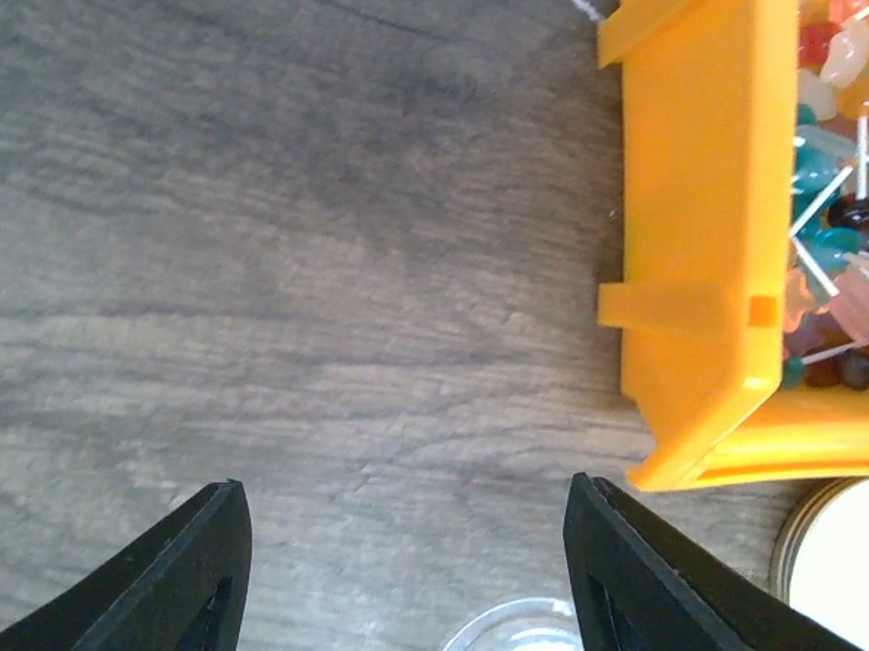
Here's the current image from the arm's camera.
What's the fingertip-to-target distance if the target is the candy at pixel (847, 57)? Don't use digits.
Twenty-two centimetres
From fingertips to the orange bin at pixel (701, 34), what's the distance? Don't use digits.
Fourteen centimetres
